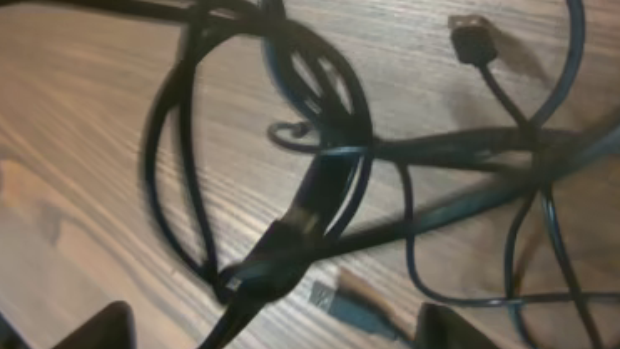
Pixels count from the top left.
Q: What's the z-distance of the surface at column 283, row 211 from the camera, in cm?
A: Around 30.9 cm.
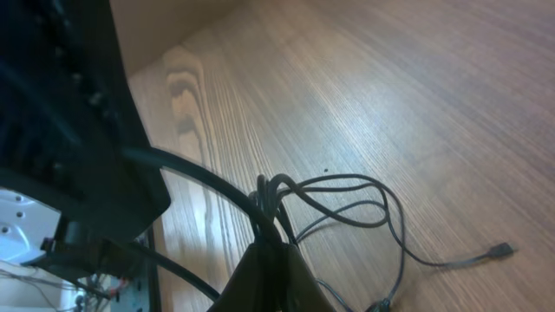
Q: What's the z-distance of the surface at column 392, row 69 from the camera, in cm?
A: Around 44.6 cm.
